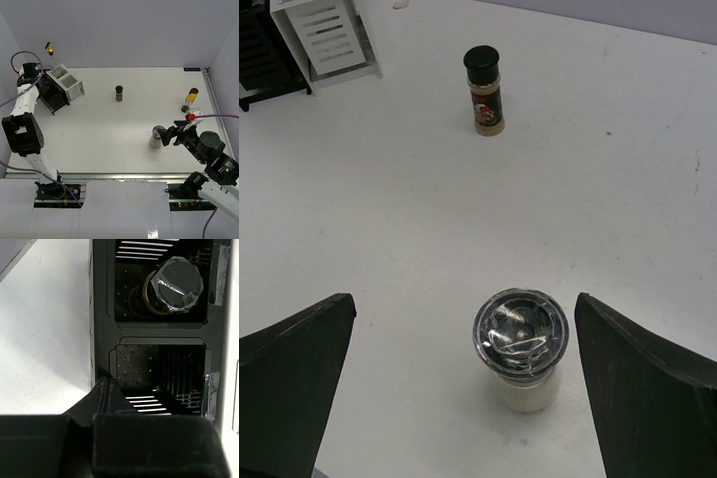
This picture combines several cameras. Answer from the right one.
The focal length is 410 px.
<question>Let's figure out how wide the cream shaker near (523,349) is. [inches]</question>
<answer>Approx. 2.2 in.</answer>
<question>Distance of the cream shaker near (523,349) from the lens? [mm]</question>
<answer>Approx. 267 mm.</answer>
